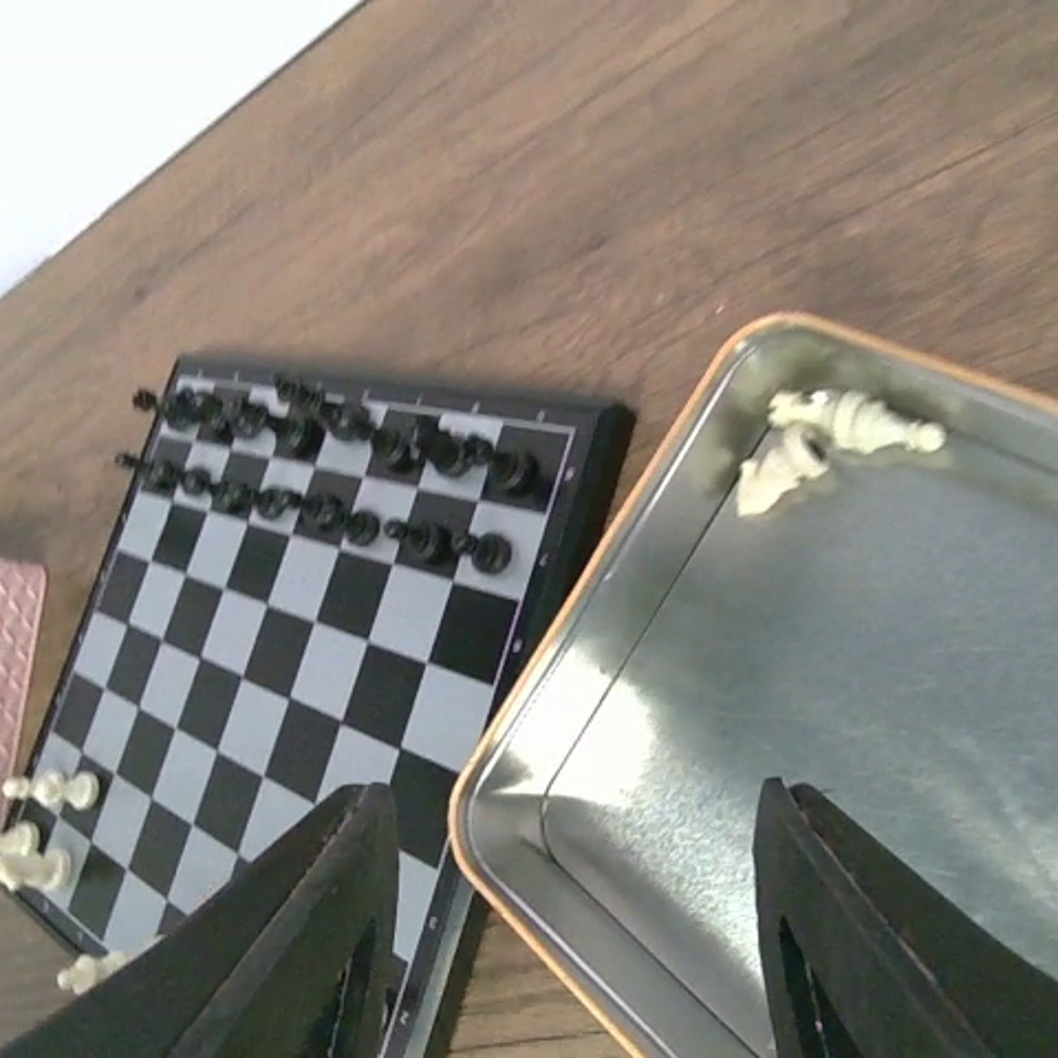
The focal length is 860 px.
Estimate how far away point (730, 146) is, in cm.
32.9
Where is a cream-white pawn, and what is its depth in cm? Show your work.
Position in the image: (51, 792)
Opposite edges: (3, 785), (97, 792)
Size in pixels = sqrt((97 - 3)^2 + (792 - 785)^2) = 94 px
Actual size: about 4.5 cm
Depth = focal length * actual size / size in pixels = 860 * 4.5 / 94 = 41.2 cm
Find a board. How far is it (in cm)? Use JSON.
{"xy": [263, 662], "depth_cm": 36.2}
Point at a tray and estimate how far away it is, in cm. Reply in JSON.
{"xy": [973, 638], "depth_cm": 23.9}
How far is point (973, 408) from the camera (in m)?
0.218
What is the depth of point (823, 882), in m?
0.074
